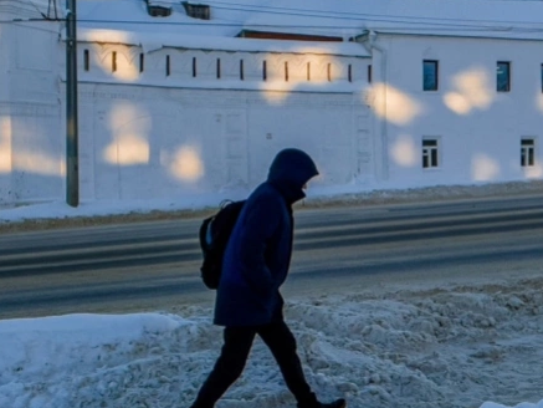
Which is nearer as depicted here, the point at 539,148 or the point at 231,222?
the point at 231,222

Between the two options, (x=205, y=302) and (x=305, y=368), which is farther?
(x=205, y=302)

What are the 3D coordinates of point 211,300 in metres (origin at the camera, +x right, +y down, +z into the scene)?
(-0.65, 1.05, 9.16)

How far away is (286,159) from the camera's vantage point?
4.66 meters

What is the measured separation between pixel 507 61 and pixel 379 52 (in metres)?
5.94

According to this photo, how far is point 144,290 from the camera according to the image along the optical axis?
10049mm

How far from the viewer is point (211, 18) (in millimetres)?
32595

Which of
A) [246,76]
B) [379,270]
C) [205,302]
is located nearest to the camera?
[205,302]

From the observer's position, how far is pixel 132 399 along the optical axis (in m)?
5.28

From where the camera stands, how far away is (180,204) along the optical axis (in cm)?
2279

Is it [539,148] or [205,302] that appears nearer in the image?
[205,302]

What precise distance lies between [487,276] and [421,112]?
68.2ft

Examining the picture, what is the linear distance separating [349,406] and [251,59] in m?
22.3

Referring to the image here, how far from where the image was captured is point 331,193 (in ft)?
81.1

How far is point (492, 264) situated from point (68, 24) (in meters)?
14.2

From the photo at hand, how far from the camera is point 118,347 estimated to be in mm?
6253

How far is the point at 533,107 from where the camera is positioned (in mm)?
32182

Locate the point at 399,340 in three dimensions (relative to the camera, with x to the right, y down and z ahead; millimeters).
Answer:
(993, 1054, 6527)

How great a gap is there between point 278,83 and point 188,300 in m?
18.3

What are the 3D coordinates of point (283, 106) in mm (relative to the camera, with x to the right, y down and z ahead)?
(403, -3151, 26937)

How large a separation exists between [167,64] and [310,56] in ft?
16.4

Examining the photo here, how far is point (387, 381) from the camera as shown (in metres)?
5.45

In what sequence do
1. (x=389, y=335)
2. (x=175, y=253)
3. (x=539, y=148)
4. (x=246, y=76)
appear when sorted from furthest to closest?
(x=539, y=148)
(x=246, y=76)
(x=175, y=253)
(x=389, y=335)
